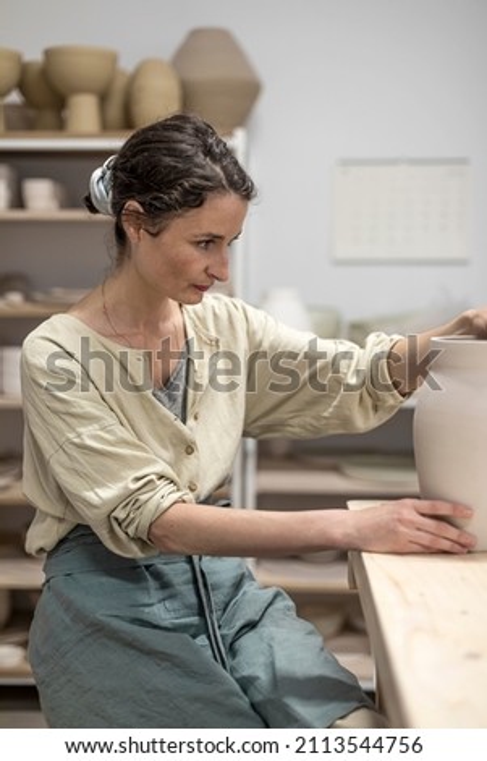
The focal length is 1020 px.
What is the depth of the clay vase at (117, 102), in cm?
305.1
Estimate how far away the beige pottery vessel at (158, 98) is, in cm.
293.8
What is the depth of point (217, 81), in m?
3.012
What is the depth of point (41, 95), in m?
3.041
